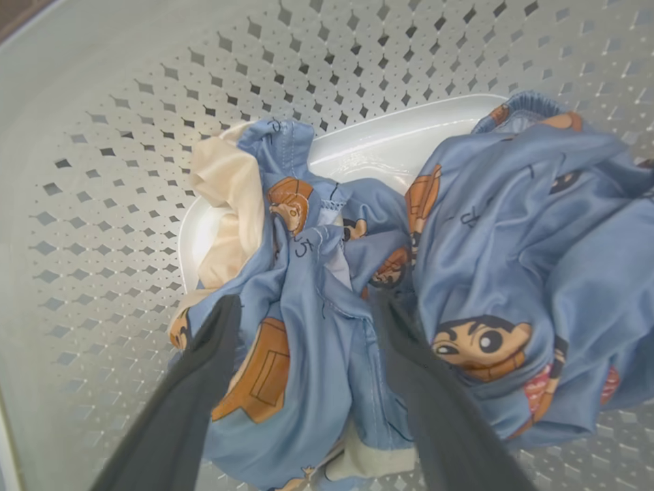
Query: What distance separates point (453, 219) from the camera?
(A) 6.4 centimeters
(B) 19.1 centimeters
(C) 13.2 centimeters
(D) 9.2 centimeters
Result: C
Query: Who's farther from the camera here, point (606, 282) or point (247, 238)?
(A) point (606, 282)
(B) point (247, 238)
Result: B
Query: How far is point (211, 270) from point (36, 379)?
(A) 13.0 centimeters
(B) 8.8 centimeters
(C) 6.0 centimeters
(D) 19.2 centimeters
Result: B
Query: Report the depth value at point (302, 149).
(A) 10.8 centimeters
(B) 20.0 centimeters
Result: B
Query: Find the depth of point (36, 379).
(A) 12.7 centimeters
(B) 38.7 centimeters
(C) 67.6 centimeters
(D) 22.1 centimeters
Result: A
